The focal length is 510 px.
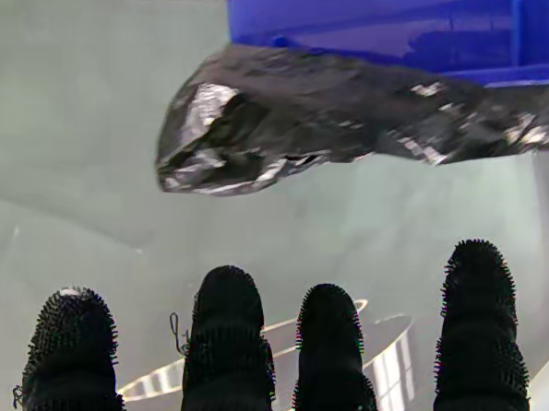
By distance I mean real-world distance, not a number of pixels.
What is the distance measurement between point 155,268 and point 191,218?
7.2cm

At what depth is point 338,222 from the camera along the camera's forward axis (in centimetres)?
74.9

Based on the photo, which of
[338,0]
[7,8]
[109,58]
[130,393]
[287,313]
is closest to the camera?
[338,0]

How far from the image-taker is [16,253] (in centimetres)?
54.2

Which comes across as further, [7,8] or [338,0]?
[7,8]

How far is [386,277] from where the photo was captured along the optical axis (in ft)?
2.663

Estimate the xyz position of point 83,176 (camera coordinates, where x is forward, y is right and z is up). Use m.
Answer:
(0.570, -0.202, 0.032)

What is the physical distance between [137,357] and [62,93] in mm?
312

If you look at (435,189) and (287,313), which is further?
(435,189)

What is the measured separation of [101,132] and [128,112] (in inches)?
1.44

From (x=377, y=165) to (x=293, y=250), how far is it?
0.199 m

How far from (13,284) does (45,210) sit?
0.078 metres

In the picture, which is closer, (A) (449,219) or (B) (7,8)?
(B) (7,8)

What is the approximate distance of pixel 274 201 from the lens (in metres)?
0.694

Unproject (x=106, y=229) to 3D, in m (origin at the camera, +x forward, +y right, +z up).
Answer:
(0.591, -0.184, -0.026)

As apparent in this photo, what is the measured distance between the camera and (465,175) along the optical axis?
935mm

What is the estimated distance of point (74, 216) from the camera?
0.570 meters

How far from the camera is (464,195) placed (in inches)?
36.99

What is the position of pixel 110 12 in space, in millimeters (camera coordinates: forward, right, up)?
(566, -177, 212)

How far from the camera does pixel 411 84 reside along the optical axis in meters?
0.102

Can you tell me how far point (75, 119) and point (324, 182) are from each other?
0.336 meters

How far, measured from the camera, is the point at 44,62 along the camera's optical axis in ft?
1.755

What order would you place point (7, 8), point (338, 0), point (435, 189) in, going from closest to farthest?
point (338, 0) < point (7, 8) < point (435, 189)
